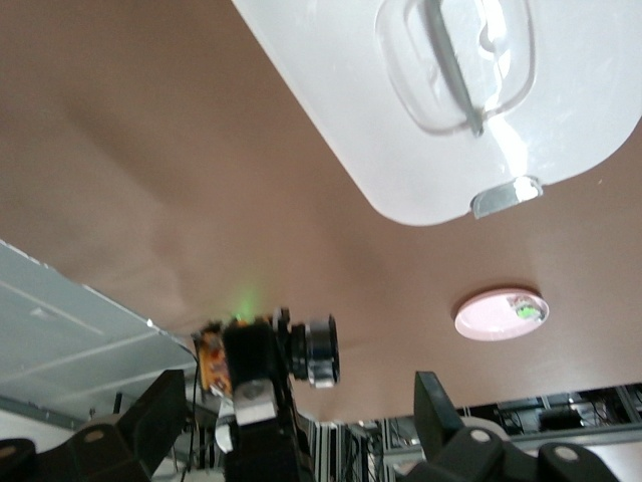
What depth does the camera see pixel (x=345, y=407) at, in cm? 125.3 cm.
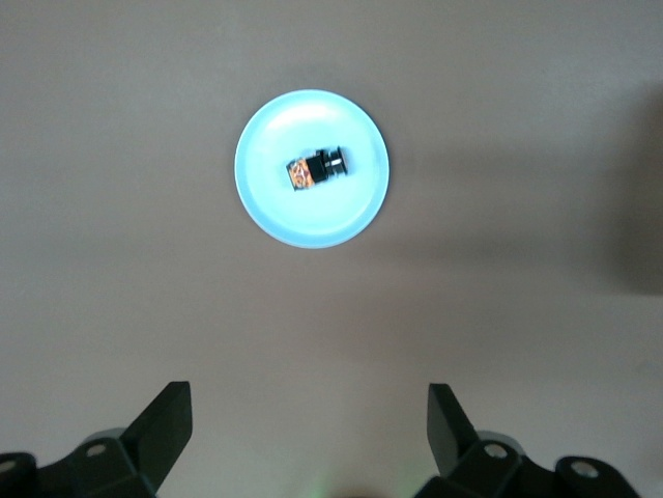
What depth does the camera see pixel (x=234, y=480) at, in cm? 66.2 cm.
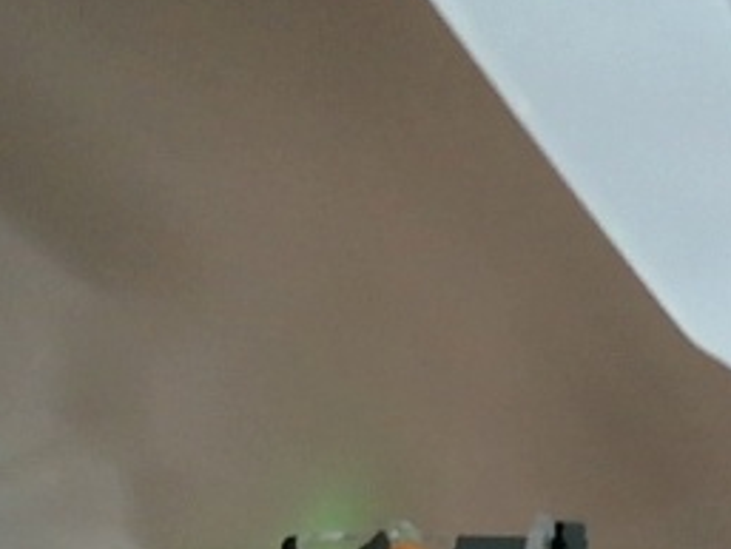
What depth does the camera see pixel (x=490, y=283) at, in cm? 58.1 cm.
